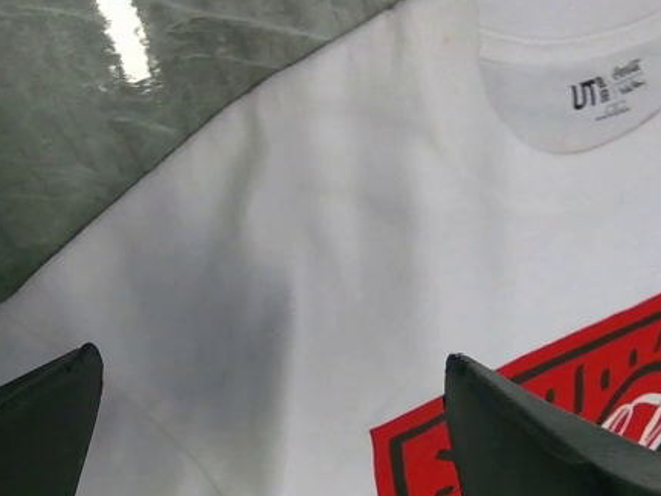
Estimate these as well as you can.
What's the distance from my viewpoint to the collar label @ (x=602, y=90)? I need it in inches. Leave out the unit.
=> 10.3
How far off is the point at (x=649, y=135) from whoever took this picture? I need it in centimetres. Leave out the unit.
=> 28.5
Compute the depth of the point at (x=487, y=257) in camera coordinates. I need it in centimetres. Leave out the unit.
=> 26.3
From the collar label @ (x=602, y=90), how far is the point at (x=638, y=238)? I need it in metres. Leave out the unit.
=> 0.085
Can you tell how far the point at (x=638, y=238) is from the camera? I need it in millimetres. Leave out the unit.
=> 306
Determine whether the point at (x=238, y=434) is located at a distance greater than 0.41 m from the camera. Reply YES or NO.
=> NO.
